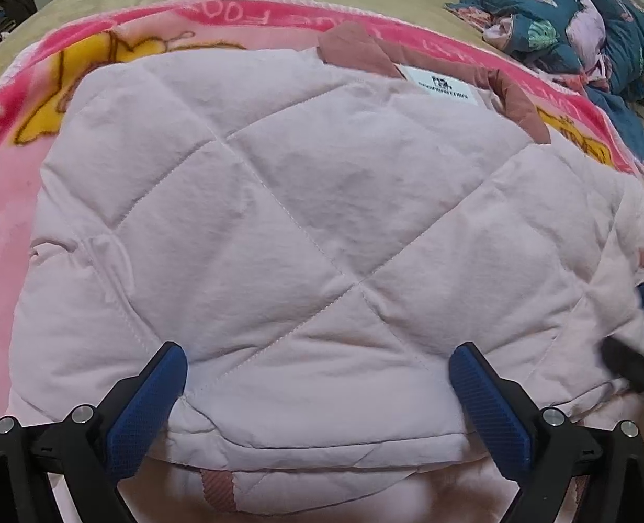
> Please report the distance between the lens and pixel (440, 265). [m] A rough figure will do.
Estimated at 0.11 metres.
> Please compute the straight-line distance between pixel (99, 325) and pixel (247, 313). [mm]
Roughly 54 millimetres in a straight line.
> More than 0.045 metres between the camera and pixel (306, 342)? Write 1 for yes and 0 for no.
1
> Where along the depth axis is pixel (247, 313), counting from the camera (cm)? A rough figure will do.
It's about 10 centimetres away.
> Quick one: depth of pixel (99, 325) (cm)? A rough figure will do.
It's about 9 centimetres away.
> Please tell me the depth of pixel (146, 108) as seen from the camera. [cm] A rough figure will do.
The camera is 11 centimetres from pixel (146, 108).
